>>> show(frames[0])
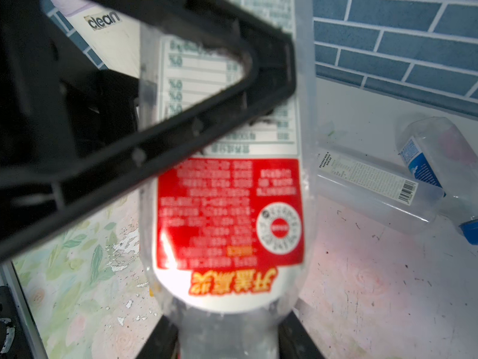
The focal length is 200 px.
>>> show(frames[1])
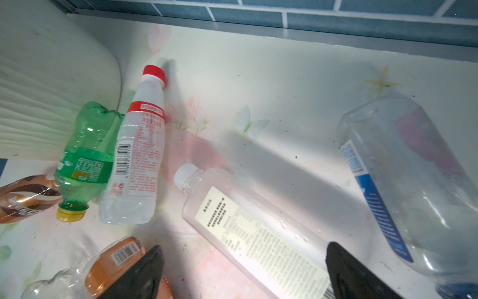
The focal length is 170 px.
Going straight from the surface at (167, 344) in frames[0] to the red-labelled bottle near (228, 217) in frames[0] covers 0.044 m.
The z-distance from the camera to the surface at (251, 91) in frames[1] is 0.222 m.
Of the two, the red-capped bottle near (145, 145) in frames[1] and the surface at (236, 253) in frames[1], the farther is the red-capped bottle near (145, 145) in frames[1].
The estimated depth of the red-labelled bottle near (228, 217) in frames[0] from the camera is 0.062 m.
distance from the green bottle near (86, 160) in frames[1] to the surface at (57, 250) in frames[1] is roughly 0.195 m
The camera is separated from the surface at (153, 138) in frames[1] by 0.217 m.
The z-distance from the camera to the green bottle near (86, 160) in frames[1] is 0.222 m.
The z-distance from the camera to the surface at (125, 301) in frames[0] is 0.323 m.
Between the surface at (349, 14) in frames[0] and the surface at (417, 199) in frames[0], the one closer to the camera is the surface at (417, 199) in frames[0].
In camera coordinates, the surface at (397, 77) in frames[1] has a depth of 0.176 m.
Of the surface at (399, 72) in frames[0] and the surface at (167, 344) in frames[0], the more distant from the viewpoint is the surface at (399, 72) in frames[0].
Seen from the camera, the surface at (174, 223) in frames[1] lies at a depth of 0.229 m.
